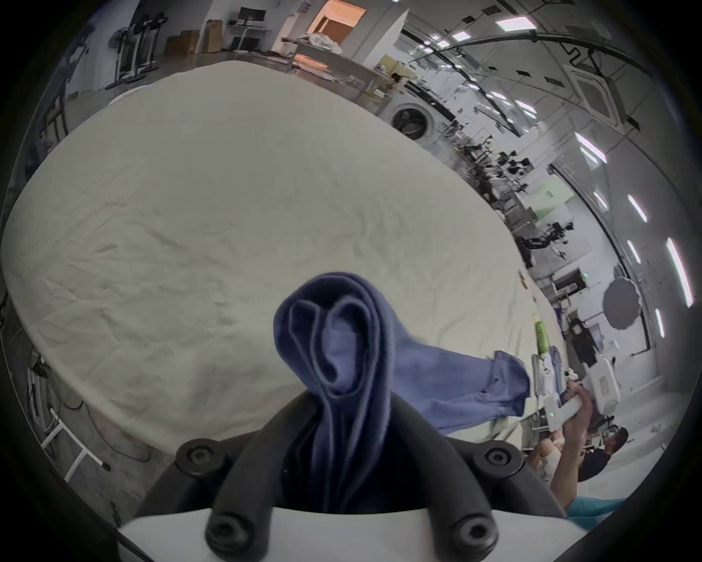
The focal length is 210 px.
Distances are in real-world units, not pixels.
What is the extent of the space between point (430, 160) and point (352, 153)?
22.63 inches

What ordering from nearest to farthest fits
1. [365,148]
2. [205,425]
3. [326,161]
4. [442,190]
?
1. [205,425]
2. [326,161]
3. [365,148]
4. [442,190]

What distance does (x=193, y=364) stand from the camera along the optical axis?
152 mm

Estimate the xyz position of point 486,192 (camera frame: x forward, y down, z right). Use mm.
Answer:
(3965, -2121, 3195)

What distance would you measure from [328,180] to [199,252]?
0.269 metres

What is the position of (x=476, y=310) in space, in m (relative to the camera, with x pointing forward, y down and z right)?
(0.451, 0.072, 0.308)

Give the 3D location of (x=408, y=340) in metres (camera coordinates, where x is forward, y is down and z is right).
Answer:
(0.299, 0.089, 0.086)

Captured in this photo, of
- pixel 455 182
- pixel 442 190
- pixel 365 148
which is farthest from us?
pixel 455 182

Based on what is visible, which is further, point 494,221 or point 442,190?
point 494,221

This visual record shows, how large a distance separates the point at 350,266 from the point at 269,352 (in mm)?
166

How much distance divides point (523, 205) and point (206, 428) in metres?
5.942

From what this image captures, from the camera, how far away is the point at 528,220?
3.713 m

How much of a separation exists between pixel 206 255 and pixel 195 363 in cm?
12.0

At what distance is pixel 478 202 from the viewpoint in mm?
969

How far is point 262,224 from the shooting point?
10.13 inches

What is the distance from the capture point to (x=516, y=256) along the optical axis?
3.301 feet

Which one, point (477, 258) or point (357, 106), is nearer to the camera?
point (477, 258)

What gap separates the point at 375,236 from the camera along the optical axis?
363 millimetres

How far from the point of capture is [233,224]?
0.768 ft

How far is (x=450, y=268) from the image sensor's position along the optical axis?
460 mm

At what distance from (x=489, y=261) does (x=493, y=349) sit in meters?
0.352

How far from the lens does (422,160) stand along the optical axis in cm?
75.5

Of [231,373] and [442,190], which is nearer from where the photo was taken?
[231,373]
